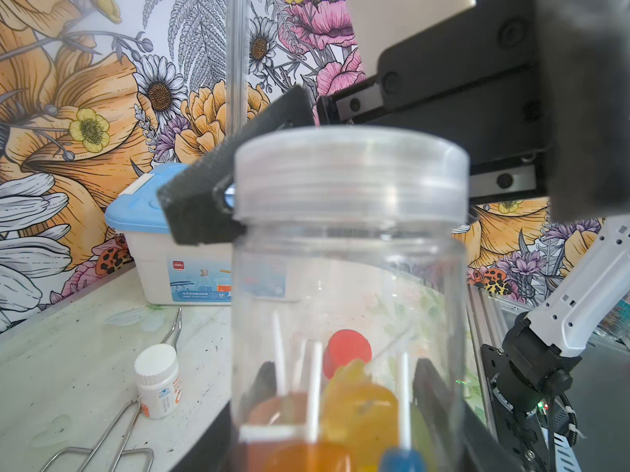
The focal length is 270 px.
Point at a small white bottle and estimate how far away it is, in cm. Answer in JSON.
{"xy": [157, 372], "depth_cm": 31.3}
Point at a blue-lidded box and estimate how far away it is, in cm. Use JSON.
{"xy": [186, 274], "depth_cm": 45.7}
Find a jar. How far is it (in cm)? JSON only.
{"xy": [349, 333], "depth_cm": 5.7}
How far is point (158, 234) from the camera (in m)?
0.405
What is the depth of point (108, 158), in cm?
48.9
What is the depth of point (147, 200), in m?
0.432
